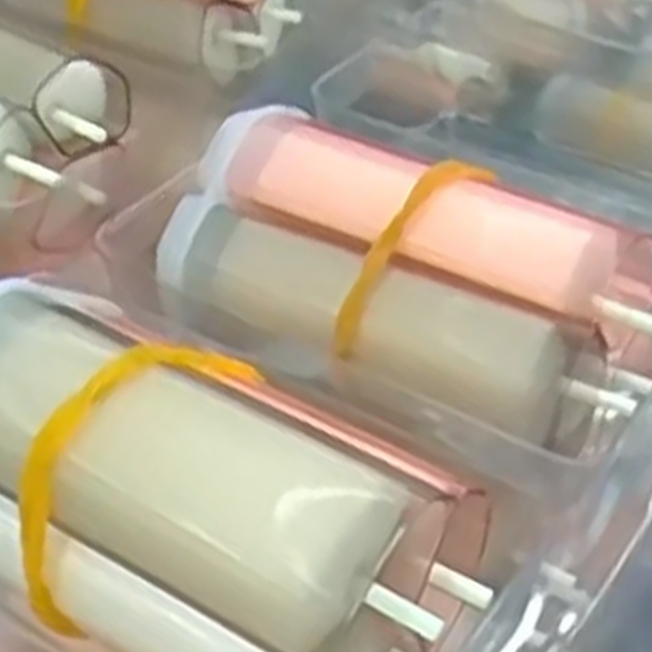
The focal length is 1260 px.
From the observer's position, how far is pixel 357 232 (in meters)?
0.173

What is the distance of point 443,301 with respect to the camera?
16.5cm

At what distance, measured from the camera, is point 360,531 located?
0.436 ft

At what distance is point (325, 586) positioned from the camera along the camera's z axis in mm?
133

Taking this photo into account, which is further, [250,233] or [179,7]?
[179,7]

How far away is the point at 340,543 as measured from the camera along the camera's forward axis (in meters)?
0.133

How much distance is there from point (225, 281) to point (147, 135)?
0.103m

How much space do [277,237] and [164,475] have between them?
0.049 metres

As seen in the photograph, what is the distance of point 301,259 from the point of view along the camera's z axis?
0.176 m

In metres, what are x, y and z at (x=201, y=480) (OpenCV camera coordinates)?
(-0.013, 0.017, 0.139)

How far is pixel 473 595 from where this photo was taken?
0.143 meters

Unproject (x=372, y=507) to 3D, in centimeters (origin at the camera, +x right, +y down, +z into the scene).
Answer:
(0.5, 1.9, 13.3)

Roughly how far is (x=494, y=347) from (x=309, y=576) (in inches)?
1.68

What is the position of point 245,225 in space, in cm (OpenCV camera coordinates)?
(-1.1, -1.4, 18.0)

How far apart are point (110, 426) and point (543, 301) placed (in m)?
0.057

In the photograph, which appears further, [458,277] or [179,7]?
[179,7]

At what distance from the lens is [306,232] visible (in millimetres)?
176

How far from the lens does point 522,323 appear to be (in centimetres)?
16.0

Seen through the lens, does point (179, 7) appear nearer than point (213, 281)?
No
